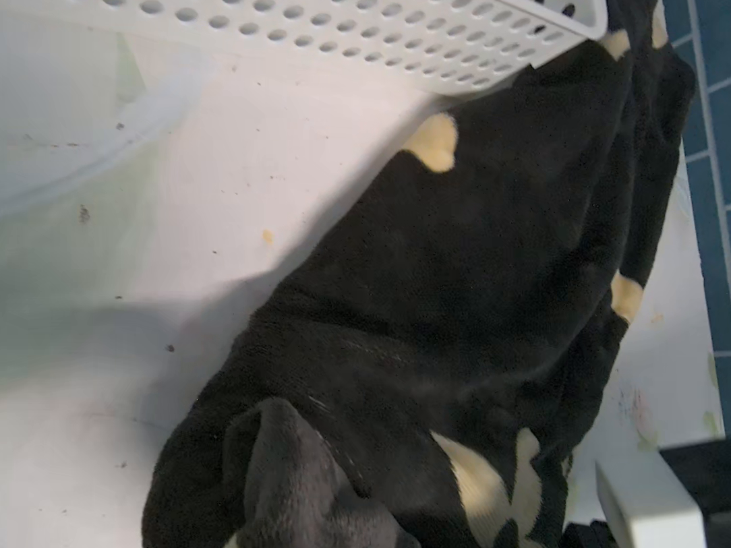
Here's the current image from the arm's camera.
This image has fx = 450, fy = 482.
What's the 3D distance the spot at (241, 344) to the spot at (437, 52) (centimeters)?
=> 17.3
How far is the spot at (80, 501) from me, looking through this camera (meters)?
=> 0.158
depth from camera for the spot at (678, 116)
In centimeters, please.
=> 47.2
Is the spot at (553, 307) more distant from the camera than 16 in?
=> no
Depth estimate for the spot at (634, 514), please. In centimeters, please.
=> 15.7
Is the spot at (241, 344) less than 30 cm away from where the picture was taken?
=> yes
